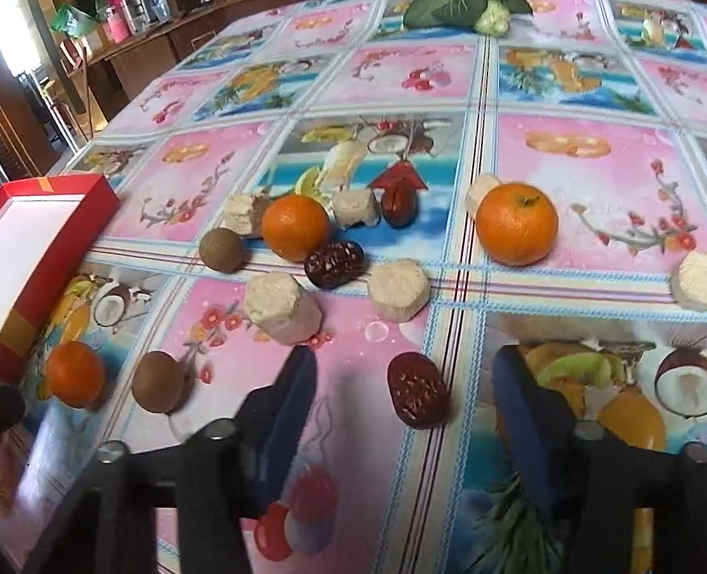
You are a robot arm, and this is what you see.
Question: What's the depth of the surface at (438, 89) in this frame? I need it in centimetres. Round it. Digits only.
Answer: 26

Question: i need the depth for the wrinkled red date at (418, 390)
I need it in centimetres. Round it. Digits only.
Answer: 12

Question: I'm trying to figure out if the surface at (253, 251) or the surface at (104, 166) is closer to the camera. Which?
Answer: surface at (253, 251)

Question: please estimate depth for the surface at (548, 134)
I need it in centimetres. Round it. Digits only.
Answer: 21

